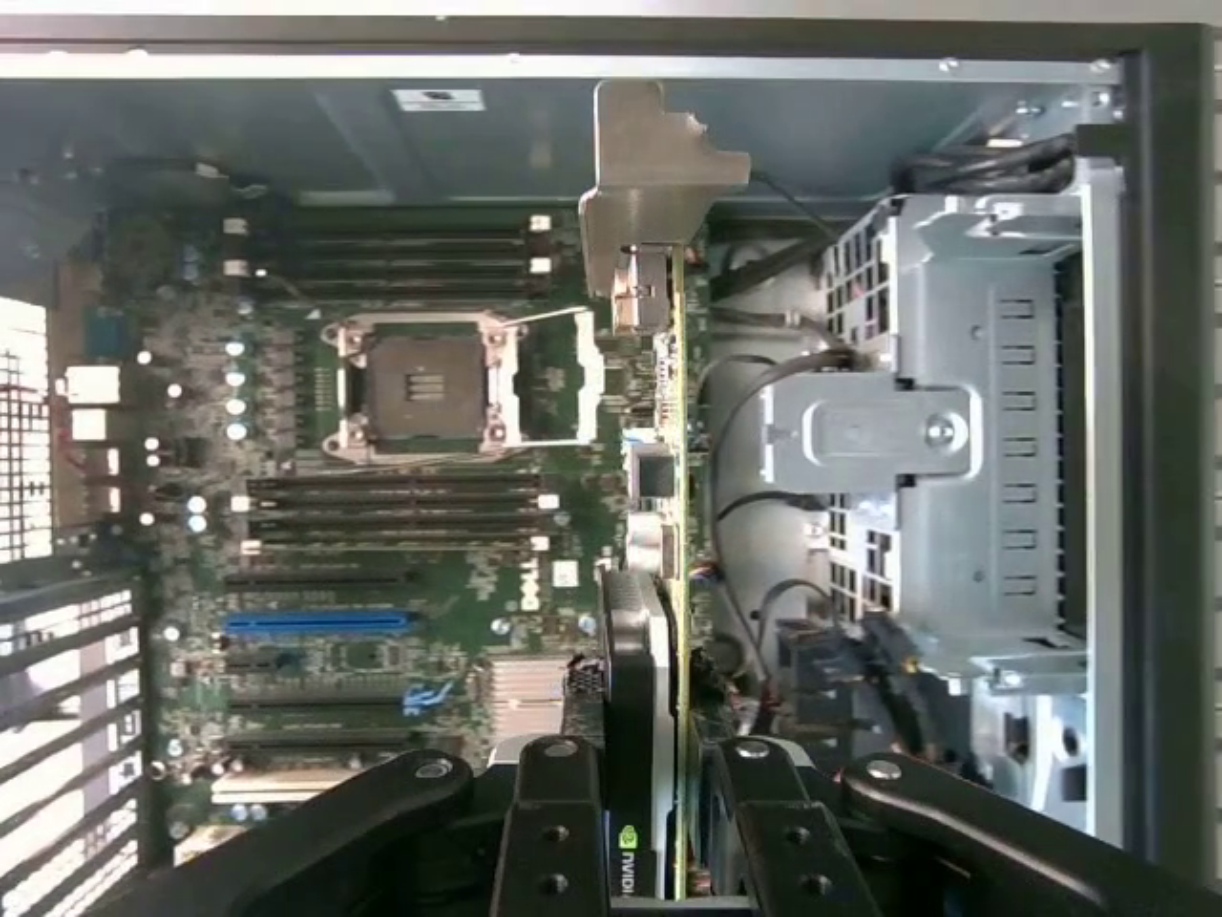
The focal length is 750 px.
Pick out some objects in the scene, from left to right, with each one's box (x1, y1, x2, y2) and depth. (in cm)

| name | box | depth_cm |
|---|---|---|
| green computer motherboard | [101, 201, 706, 860] | 37.6 |
| blue expansion slot | [223, 609, 411, 636] | 37.3 |
| black memory slot | [248, 472, 542, 497] | 37.7 |
| black memory slot | [250, 512, 550, 537] | 37.6 |
| black memory slot | [256, 491, 535, 512] | 37.3 |
| black memory slot | [260, 529, 537, 554] | 37.5 |
| black memory slot | [271, 258, 527, 285] | 37.5 |
| black memory slot | [283, 224, 527, 254] | 37.5 |
| black memory slot | [283, 245, 527, 273] | 37.4 |
| black memory slot | [294, 275, 548, 300] | 37.7 |
| black cable | [703, 350, 853, 680] | 31.9 |
| black cable | [708, 237, 827, 302] | 39.5 |
| black cable | [718, 491, 827, 522] | 39.2 |

